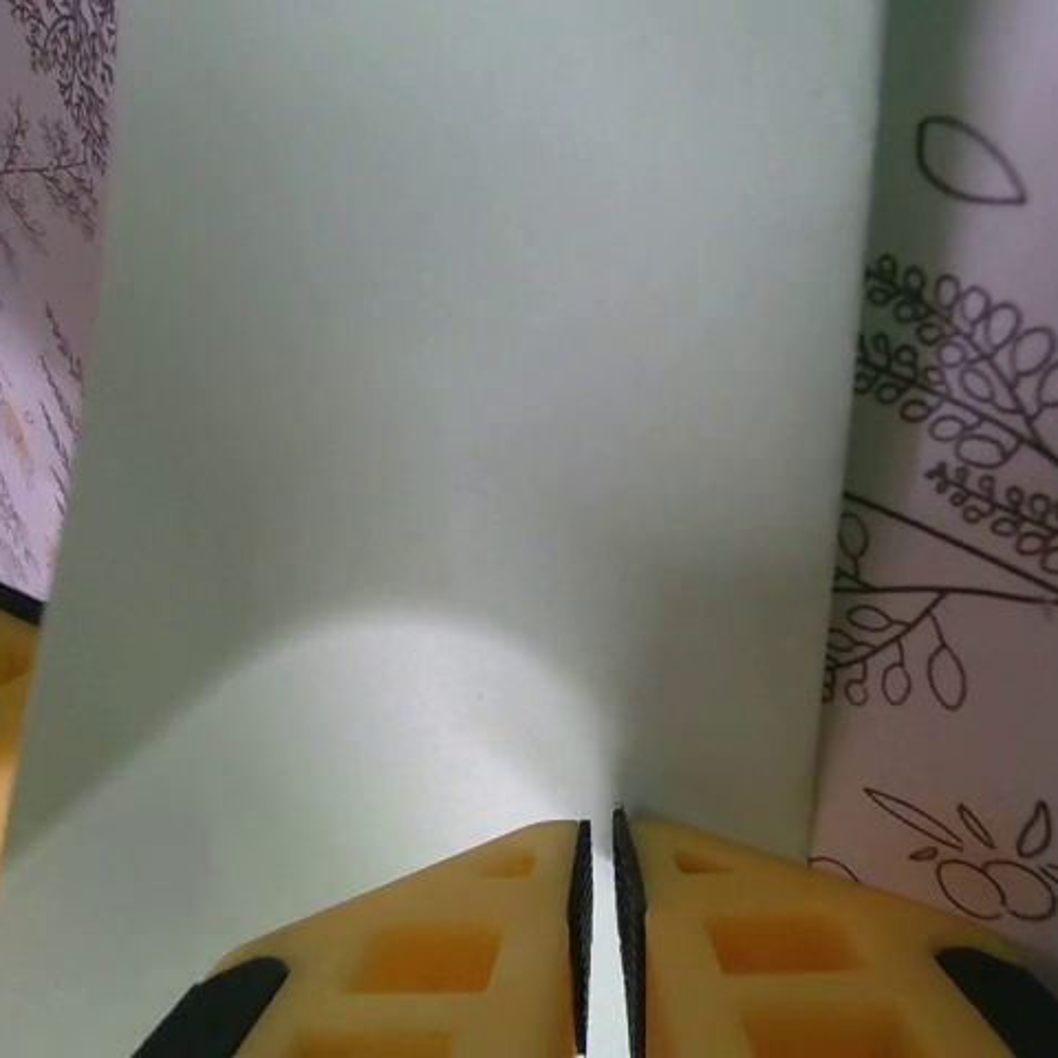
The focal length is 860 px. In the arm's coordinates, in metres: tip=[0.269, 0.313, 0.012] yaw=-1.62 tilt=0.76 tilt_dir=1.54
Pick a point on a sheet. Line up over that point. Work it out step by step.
Sheet: pixel (486, 397)
Spot straight below the gripper: (610, 856)
Gap right in the picture ~ -0.014 m
Gap up in the picture ~ 0.049 m
Picture right, in the arm's axes = (cos(yaw), sin(yaw)) = (cos(-1.62), sin(-1.62)) = (-0.049, -0.999)
Picture up, in the arm's axes = (-sin(yaw), cos(yaw)) = (0.999, -0.049)
Move = gap right * picture right + gap up * picture up = -0.014 * (-0.049, -0.999) + 0.049 * (0.999, -0.049) = (0.050, 0.012) m
Target = tip + move = (0.269, 0.313) + (0.050, 0.012) = (0.319, 0.325) m
Distance to move = sqrt(0.050**2 + 0.012**2) = 0.051 m
Already lined up (within 0.02 m)? 0.051 >= 0.02, so no
